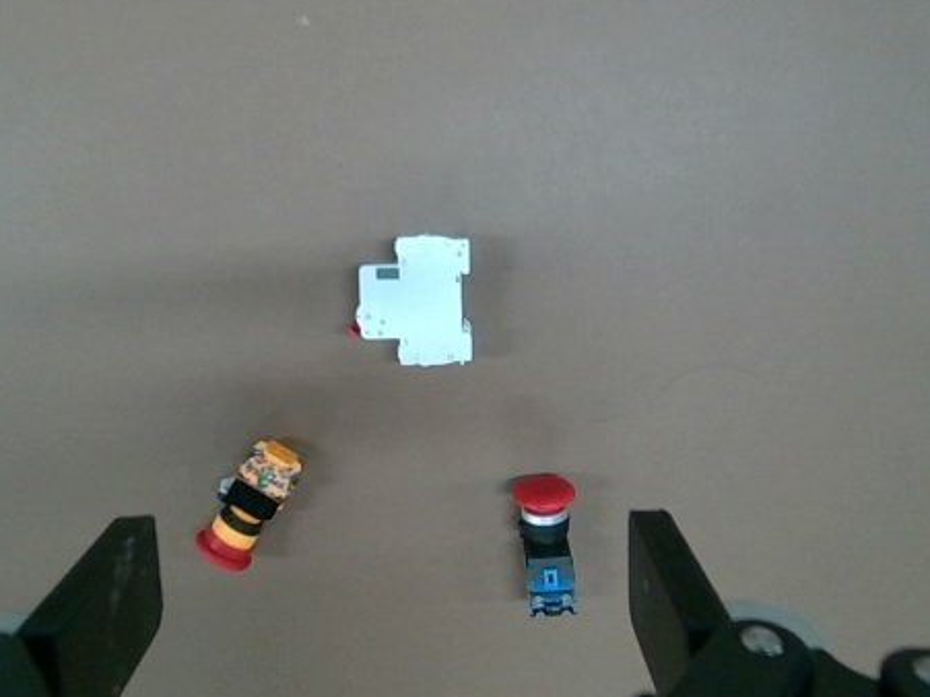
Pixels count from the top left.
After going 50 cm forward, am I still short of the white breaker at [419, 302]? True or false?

False.

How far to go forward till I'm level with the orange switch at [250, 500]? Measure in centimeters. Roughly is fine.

32 cm.

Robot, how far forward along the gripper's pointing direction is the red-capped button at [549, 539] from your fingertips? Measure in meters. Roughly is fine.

0.30 m.

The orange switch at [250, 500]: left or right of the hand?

Left.

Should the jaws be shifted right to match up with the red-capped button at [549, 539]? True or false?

True.

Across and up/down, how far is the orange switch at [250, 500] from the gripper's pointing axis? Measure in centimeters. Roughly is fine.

11 cm to the left, 14 cm down.

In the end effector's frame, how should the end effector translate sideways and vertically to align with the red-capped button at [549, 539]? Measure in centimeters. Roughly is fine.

8 cm to the right, 16 cm down.

